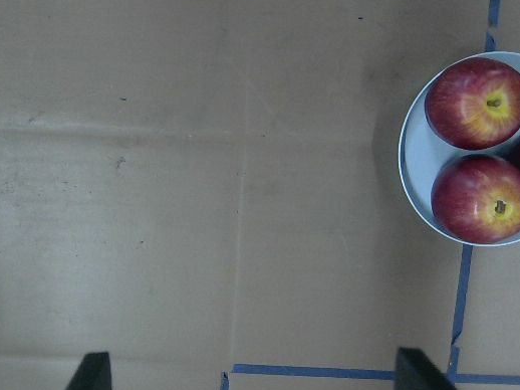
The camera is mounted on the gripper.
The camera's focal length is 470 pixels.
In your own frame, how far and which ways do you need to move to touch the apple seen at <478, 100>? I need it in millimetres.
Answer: Travel 203 mm to the right, 109 mm up and 237 mm forward.
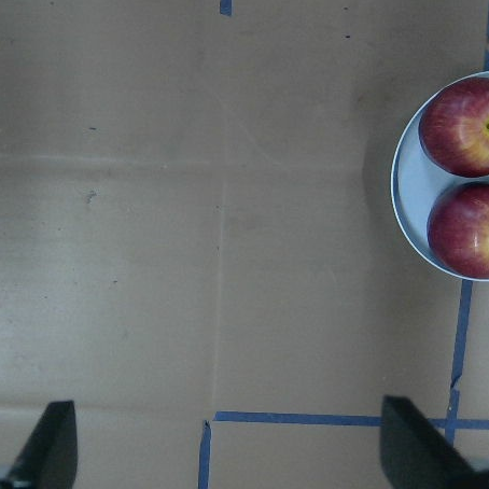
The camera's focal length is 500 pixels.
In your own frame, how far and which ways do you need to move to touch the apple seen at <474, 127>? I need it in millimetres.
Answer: Travel 204 mm to the right, 111 mm up and 233 mm forward.
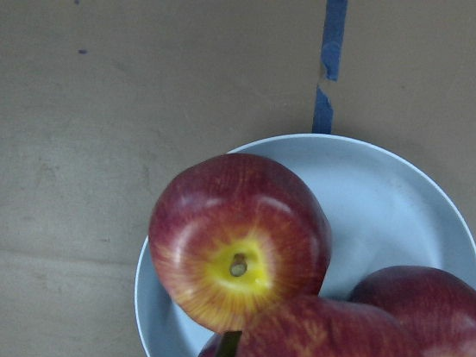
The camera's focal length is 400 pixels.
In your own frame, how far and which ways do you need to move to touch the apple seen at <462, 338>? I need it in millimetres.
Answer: Travel 62 mm to the right, 5 mm up and 0 mm forward.
